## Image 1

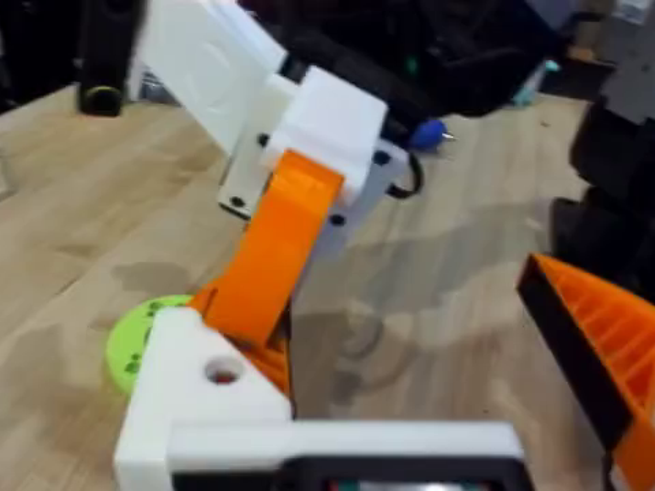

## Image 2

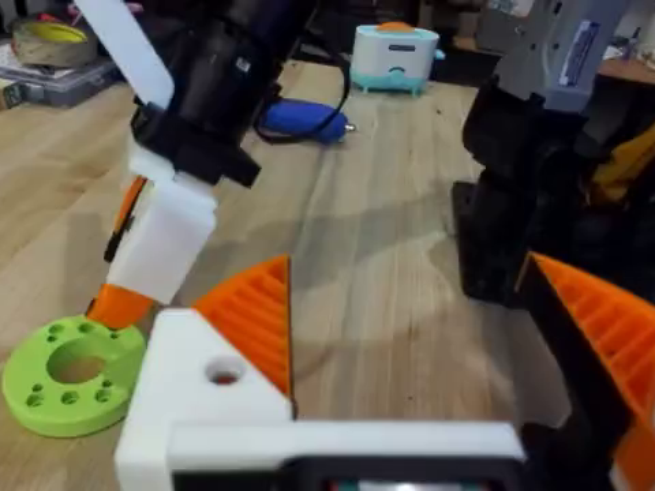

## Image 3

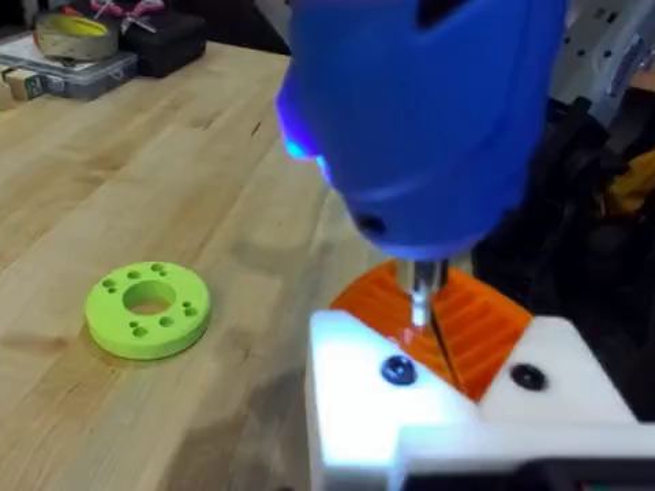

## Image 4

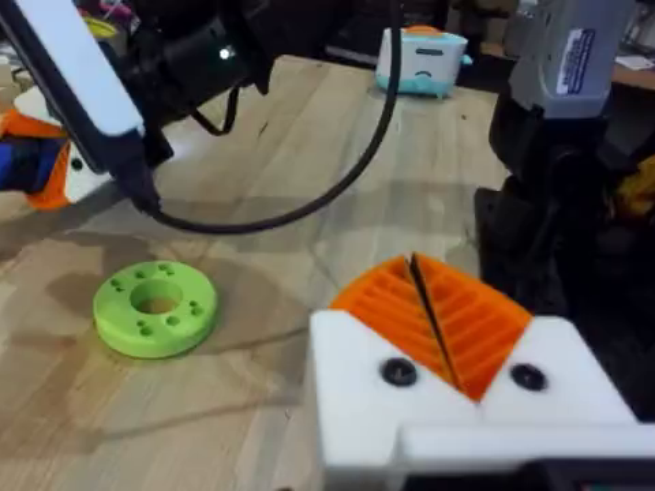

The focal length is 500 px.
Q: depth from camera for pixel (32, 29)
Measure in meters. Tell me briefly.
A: Maybe 0.202 m.
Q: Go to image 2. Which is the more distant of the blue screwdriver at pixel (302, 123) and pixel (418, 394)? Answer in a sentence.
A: I'd go with the blue screwdriver at pixel (302, 123).
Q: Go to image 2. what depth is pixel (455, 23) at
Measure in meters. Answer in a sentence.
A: The camera is 1.868 m from pixel (455, 23).
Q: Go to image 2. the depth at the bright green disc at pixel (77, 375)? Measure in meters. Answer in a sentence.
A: The bright green disc at pixel (77, 375) sits about 0.317 m away.
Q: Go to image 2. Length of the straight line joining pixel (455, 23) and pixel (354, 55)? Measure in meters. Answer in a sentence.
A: It's about 1.231 m.
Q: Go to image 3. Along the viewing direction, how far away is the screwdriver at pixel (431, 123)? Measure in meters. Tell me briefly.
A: 0.079 m or so.
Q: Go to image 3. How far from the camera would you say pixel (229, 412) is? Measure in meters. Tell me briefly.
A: 0.313 m.
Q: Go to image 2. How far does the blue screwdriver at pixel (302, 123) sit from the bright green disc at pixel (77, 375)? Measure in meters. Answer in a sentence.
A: I'd say 0.424 m.
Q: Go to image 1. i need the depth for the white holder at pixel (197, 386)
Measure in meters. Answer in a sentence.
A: I'd say 0.108 m.
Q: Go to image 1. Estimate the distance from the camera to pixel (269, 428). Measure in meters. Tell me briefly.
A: About 0.096 m.
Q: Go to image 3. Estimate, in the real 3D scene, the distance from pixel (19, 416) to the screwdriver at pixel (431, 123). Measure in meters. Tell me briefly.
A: Straight line: 0.314 m.
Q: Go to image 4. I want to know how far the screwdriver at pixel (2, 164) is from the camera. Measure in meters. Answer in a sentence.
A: The depth is 0.357 m.
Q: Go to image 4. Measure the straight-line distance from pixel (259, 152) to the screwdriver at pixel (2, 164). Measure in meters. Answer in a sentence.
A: It comes to 0.303 m.
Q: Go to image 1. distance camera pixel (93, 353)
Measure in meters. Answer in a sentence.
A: I'd say 0.343 m.
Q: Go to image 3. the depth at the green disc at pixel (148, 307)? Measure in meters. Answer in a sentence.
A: It's roughly 0.371 m from the lens.
